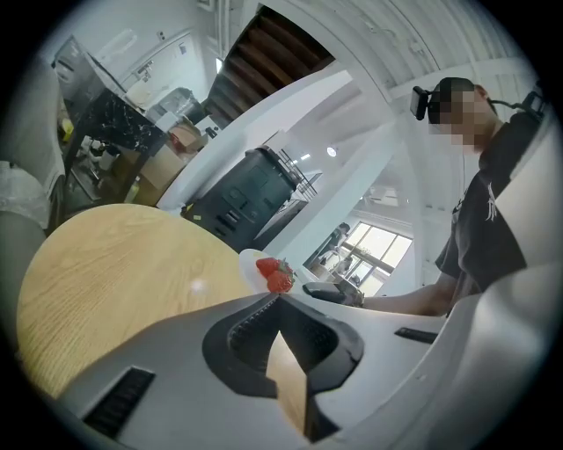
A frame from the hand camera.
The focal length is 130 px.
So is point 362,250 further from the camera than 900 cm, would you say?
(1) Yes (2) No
(2)
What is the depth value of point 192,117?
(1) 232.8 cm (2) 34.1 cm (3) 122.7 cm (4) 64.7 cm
(3)
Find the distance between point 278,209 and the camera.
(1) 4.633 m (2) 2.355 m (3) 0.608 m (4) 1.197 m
(4)
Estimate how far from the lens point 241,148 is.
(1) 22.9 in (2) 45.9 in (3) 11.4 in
(2)
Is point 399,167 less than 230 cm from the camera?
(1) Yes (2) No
(2)
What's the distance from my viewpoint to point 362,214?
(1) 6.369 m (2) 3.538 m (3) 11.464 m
(1)
